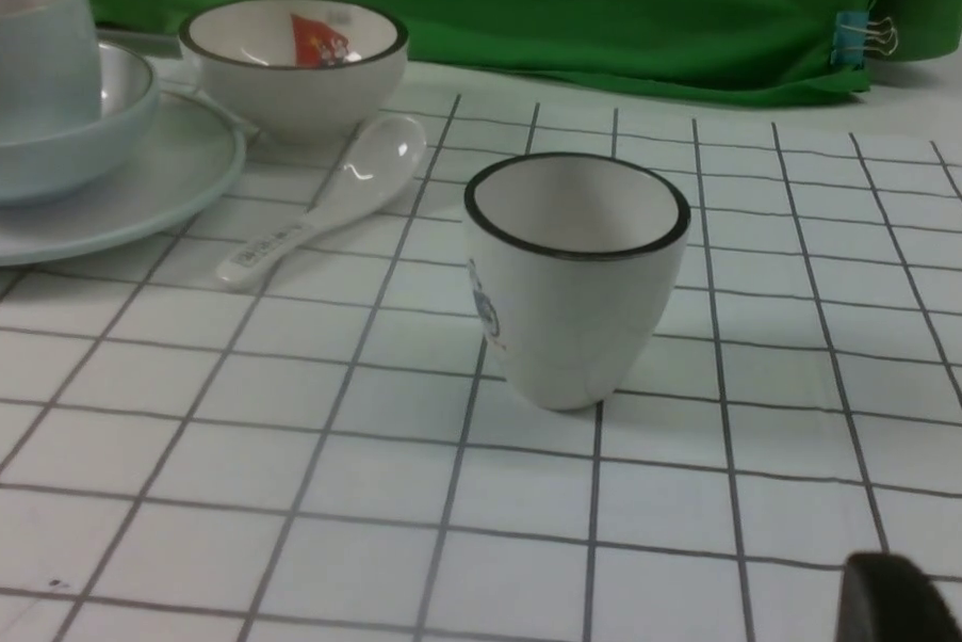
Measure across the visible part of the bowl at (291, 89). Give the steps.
Actual span ≈ 9.8 cm
Edge pixels: (197, 70), (404, 70)
Apparent span = 404 − 197 = 207 px
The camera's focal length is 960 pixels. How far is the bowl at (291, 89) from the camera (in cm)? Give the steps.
Distance = focal length × actual span ÷ apparent span = 960 × 9.8 ÷ 207 = 45.4 cm
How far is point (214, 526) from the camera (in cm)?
29.8
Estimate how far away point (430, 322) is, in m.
0.393
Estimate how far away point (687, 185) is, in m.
0.511
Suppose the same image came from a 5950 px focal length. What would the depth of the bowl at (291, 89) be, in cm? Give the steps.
Distance = focal length × actual span ÷ apparent span = 5950 × 9.8 ÷ 207 = 281.7 cm
